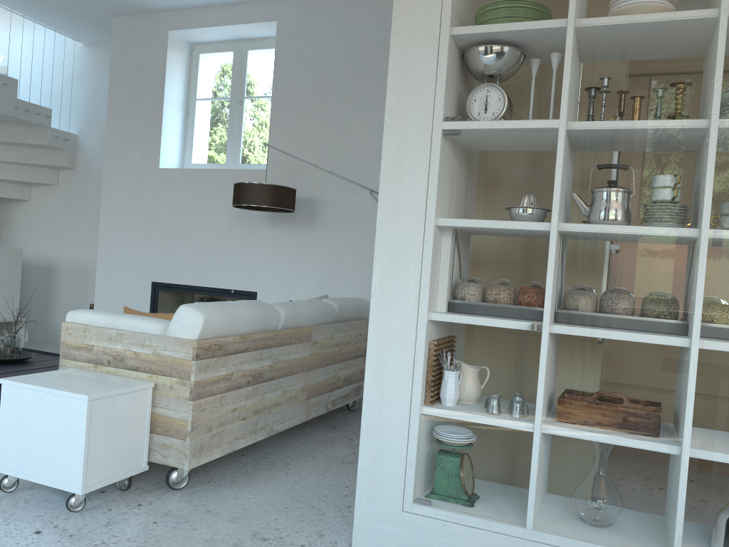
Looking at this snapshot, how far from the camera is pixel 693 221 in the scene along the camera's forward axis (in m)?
1.96

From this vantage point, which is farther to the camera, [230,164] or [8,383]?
[230,164]

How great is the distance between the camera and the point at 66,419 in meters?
2.52

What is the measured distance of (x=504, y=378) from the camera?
218 cm

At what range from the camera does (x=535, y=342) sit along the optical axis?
2144 mm

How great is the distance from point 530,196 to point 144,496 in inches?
81.2

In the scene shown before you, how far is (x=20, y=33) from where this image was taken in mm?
7112

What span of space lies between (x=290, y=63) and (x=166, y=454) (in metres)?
3.49

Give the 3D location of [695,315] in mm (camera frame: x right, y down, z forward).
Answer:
(1022, 106, 1947)

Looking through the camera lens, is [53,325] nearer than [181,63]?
No

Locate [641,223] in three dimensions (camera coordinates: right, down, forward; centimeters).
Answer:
(89, -18, 202)

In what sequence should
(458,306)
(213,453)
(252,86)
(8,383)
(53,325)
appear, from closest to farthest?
(458,306), (8,383), (213,453), (252,86), (53,325)

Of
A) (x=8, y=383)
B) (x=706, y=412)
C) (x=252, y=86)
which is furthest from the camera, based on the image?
(x=252, y=86)

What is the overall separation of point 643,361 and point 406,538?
104 centimetres

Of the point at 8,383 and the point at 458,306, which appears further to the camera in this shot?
the point at 8,383

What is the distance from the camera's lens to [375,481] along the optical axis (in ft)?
7.70

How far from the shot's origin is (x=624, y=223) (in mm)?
2041

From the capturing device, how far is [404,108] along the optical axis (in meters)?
2.32

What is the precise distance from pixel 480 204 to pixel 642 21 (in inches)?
30.2

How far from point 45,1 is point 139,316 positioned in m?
4.14

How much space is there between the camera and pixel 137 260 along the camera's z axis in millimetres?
5762

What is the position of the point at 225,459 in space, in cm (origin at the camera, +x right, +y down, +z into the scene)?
(-74, 95, 336)

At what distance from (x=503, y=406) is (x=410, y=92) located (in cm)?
117
